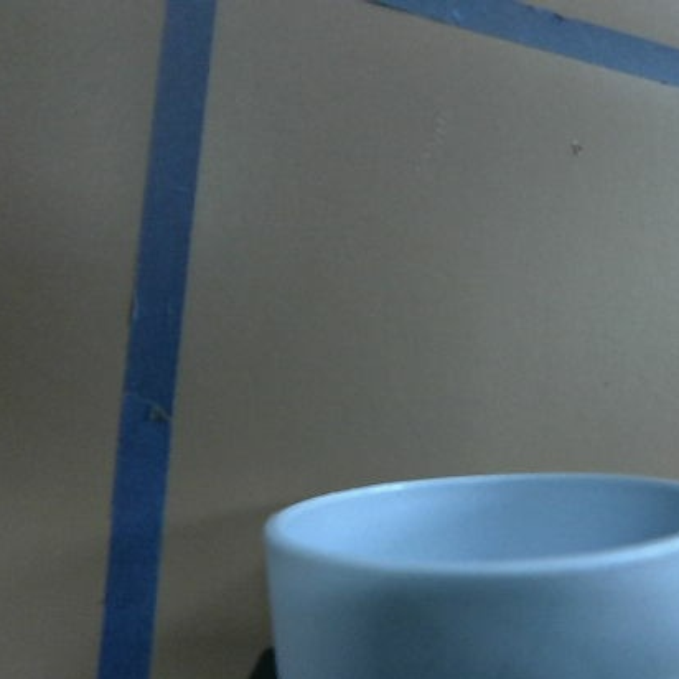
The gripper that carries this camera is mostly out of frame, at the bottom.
For a straight-on approach to the cup, shift the end effector 0.4 centimeters left and 3.0 centimeters up.
